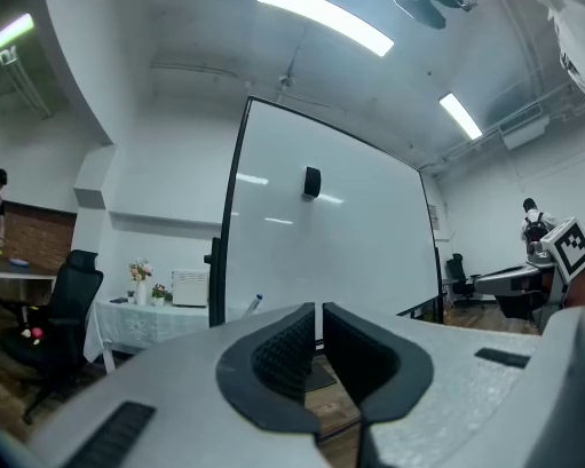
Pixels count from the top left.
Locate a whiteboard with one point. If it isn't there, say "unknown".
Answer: (326, 236)
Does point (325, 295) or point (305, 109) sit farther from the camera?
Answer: point (305, 109)
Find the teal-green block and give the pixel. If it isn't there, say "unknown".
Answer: unknown
